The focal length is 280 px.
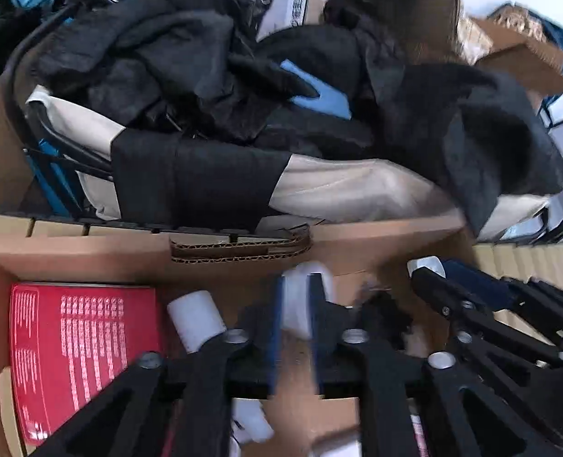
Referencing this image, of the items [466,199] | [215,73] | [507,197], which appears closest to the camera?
[215,73]

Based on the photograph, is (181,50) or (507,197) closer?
(181,50)

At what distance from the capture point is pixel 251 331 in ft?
0.272

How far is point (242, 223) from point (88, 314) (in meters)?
0.179

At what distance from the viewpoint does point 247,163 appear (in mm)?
228

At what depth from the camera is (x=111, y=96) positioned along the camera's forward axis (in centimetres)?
22.6

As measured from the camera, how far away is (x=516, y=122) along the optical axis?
0.165 metres

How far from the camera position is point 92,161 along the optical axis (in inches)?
9.41

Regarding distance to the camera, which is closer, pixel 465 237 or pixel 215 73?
pixel 465 237

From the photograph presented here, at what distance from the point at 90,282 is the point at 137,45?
0.222m

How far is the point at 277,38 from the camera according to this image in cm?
35.7

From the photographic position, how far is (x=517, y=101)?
159mm

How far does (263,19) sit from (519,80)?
460 millimetres

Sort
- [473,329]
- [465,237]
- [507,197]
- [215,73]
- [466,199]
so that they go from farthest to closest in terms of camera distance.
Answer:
[507,197] → [466,199] → [215,73] → [465,237] → [473,329]

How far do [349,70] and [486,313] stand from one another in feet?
1.251

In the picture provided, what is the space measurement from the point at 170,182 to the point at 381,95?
1.006 feet

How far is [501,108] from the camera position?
0.166 meters

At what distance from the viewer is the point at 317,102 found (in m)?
0.373

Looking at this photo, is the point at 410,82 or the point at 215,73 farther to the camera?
the point at 410,82

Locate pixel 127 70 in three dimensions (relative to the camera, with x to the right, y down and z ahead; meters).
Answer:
(-0.158, -0.155, 0.220)

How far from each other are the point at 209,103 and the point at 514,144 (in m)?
0.273

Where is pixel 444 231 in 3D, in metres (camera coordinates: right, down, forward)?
(0.111, 0.003, 0.170)

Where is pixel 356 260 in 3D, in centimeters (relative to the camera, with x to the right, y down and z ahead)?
(5.0, 2.2, 18.2)
